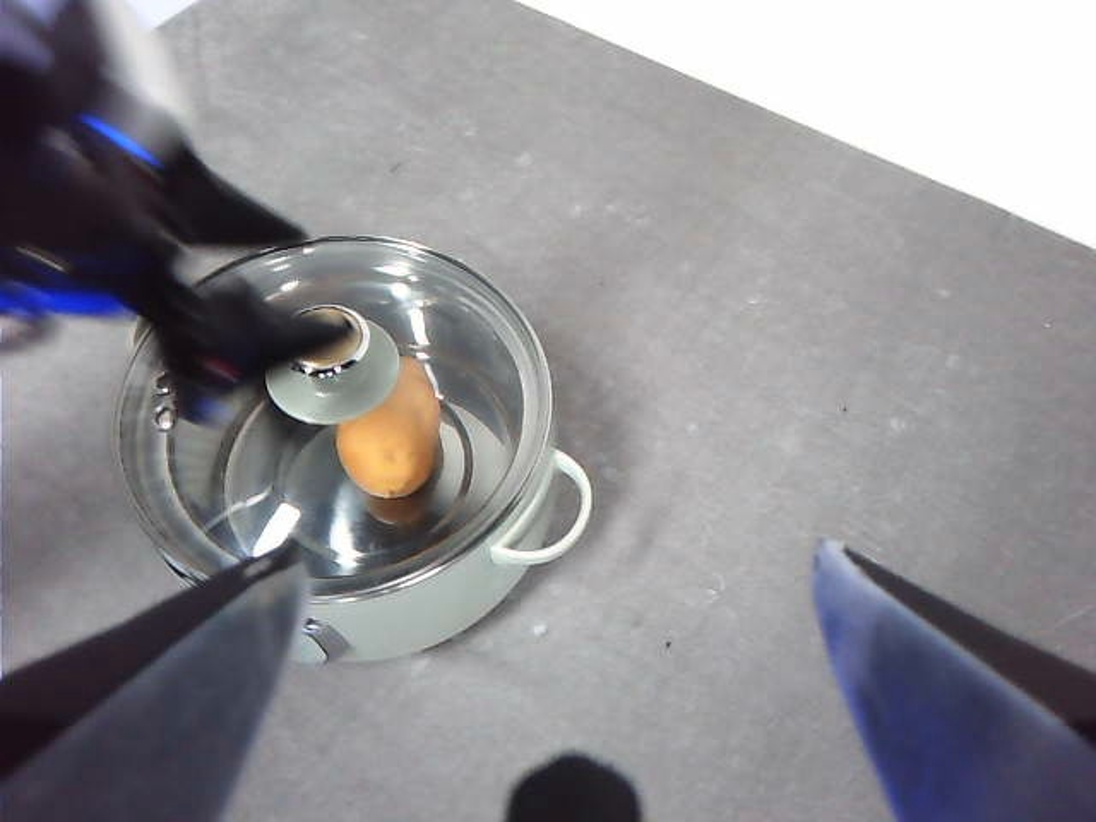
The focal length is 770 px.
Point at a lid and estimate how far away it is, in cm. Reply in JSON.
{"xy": [233, 488], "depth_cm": 51.1}
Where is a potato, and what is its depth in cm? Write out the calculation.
Position in the image: (386, 446)
Opposite edges: (355, 482), (436, 396)
Apparent size = √((436 − 355)² + (482 − 396)²) = 118 px
Real size ≈ 7.4 cm
Distance = focal length × real size ÷ apparent size = 770 × 7.4 ÷ 118 = 48.3 cm
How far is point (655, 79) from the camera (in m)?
0.803
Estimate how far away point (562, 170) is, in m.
0.732
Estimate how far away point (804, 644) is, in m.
0.518
